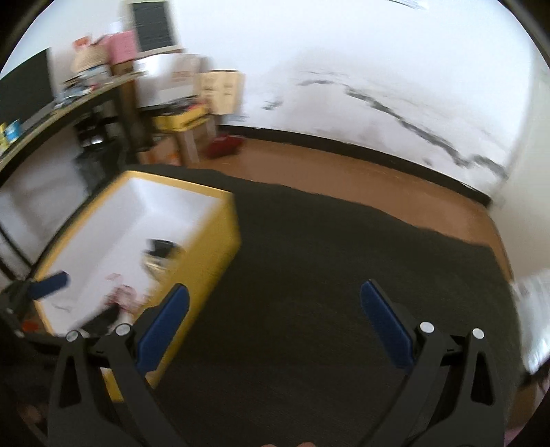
**I need to know: is the spot at (x=391, y=104) nearer the camera than the spot at (x=274, y=211) is? Write 1 for yes and 0 for no.**
0

**The spot at (x=294, y=148) is how far from the camera in centimetres?**
It's about 154.1 centimeters away.

**Looking at this photo, what's the depth of the spot at (x=370, y=303) in centimetres?**
Approximately 9.7 centimeters.

**How far off is the spot at (x=242, y=400) from whoever took this picture in centimetres?**
Maybe 18.9 centimeters.

**Now find how far the spot at (x=366, y=192) is from the spot at (x=370, y=303). Report lengths in centimetres.**
I get 123.0 centimeters.

**How far do you reckon the spot at (x=384, y=104) is from the spot at (x=391, y=104) in centimetres?**
They're about 5.4 centimeters apart.

**Find the distance between the spot at (x=366, y=192) and the camera. Report lengths in centimetres.**
It's roughly 119.3 centimeters from the lens.

